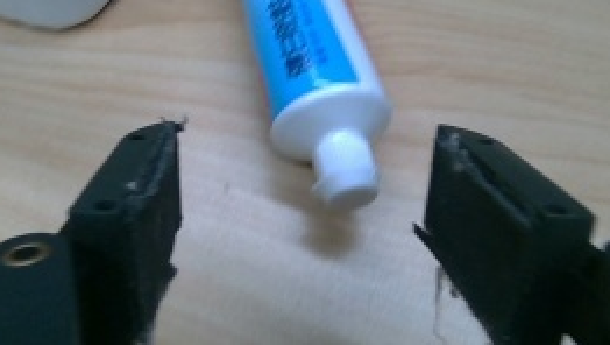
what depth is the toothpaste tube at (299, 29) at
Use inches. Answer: I'd estimate 6 in.
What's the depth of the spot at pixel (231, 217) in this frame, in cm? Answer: 16 cm from the camera.
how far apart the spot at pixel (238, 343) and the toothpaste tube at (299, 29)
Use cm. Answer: Looks like 9 cm.
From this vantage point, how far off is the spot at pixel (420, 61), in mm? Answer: Its depth is about 200 mm.
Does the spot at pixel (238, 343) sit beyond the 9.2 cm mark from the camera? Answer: Yes
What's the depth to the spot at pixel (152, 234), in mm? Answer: Depth: 80 mm.
